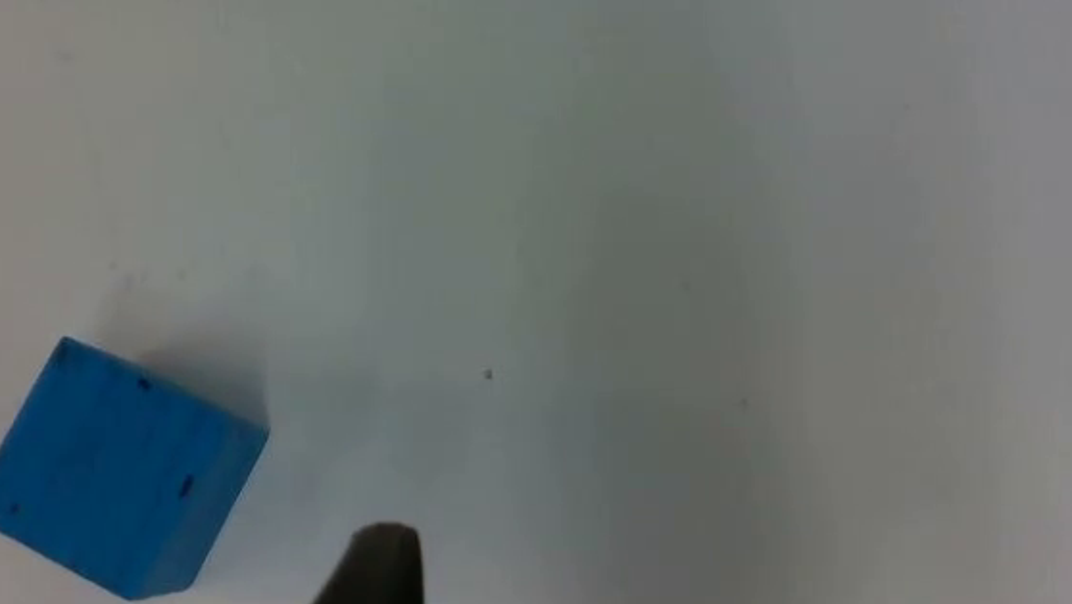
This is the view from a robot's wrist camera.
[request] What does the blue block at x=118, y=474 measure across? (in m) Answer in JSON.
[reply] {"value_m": 0.062}
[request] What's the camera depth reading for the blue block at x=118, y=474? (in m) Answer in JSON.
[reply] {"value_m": 0.292}
